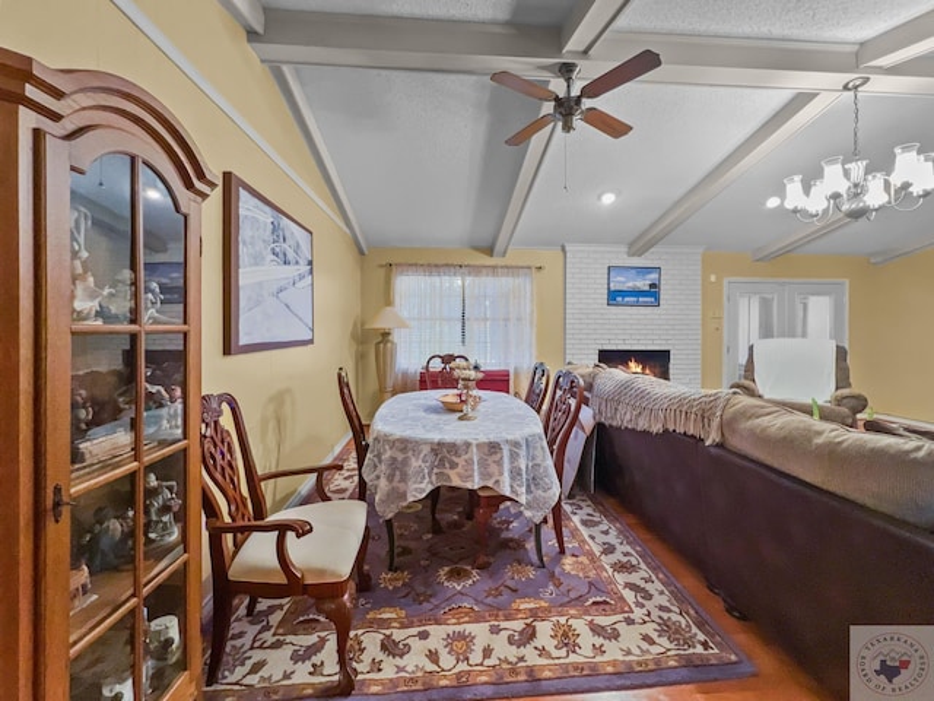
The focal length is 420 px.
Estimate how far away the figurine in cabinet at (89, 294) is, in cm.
83.9
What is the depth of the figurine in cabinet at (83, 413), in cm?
84.0
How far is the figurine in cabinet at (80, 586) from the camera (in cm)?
83.3
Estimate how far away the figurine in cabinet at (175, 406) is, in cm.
109.3
